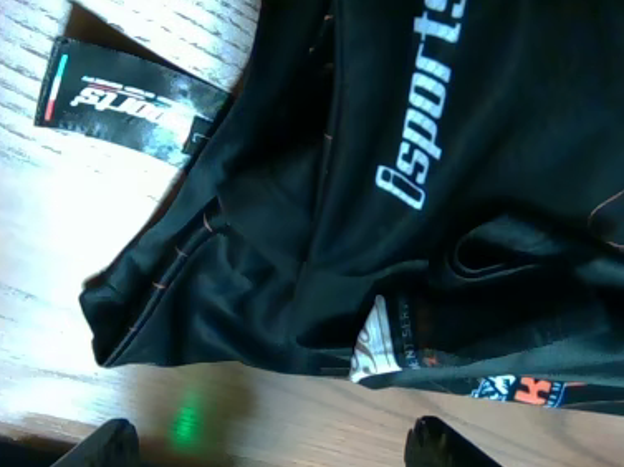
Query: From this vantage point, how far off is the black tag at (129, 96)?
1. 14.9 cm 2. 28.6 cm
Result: 1.
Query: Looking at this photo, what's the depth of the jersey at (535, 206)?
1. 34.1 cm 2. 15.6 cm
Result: 2.
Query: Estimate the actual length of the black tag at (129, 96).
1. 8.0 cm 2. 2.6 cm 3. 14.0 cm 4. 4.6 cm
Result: 4.
